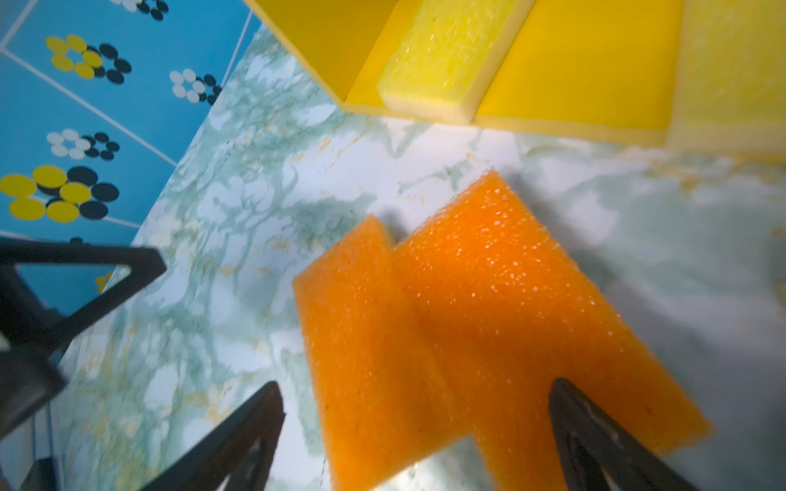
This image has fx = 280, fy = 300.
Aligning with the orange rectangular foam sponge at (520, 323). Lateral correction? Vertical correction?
Right 4.6 centimetres and up 1.0 centimetres.
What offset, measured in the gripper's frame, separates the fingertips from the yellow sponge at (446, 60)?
Right 2.3 centimetres, up 10.5 centimetres and forward 13.0 centimetres.
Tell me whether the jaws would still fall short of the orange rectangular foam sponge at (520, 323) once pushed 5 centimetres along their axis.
No.
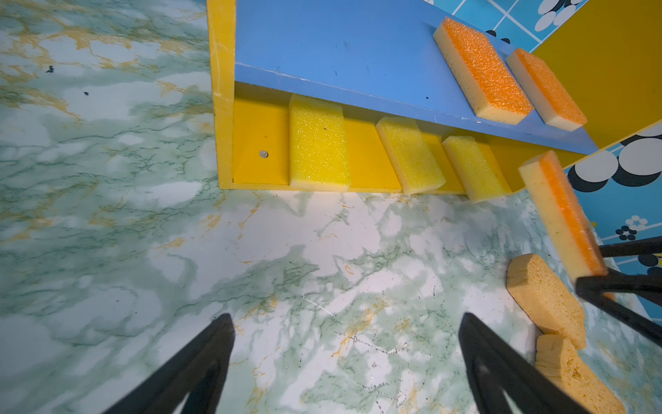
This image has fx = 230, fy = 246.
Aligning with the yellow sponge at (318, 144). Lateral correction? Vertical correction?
Left 2.8 centimetres and up 1.3 centimetres.
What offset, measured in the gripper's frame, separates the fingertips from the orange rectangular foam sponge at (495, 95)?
Right 14.2 centimetres, up 6.7 centimetres and forward 16.8 centimetres.
